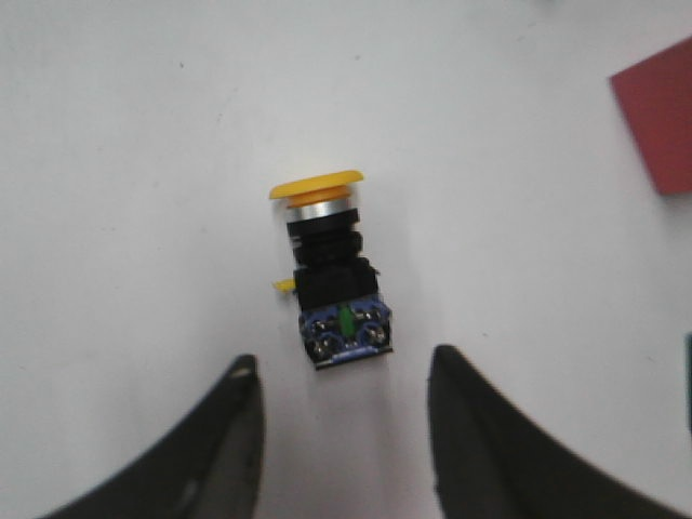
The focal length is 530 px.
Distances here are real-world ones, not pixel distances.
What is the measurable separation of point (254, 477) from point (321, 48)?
0.175 meters

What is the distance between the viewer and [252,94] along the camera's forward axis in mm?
220

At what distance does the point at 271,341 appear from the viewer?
22.7cm

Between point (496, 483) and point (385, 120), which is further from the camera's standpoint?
point (385, 120)

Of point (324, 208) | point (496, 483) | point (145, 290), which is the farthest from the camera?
point (145, 290)

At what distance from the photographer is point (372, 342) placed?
0.200m

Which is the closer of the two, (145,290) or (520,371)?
(145,290)

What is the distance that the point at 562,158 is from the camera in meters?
0.236

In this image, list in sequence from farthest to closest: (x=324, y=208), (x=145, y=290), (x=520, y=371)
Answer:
(x=520, y=371)
(x=145, y=290)
(x=324, y=208)

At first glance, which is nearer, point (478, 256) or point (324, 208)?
point (324, 208)

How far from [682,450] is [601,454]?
0.041 m

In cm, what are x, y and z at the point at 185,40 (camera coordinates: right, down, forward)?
(-6.3, -8.3, 21.5)

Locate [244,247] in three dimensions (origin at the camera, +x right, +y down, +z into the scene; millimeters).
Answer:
(-41, 0, 224)

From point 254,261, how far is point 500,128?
0.395 feet

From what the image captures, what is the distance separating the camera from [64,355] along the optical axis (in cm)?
21.7

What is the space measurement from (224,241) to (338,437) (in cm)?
9.8

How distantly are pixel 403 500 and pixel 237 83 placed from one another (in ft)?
0.634

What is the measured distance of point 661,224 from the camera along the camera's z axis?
0.798 ft

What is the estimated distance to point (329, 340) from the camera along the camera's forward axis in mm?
198

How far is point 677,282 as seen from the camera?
0.246 meters

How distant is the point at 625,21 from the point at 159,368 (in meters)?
0.249

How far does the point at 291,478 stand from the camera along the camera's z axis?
23.1 centimetres

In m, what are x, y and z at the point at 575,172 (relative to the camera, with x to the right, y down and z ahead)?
(0.103, -0.033, 0.237)
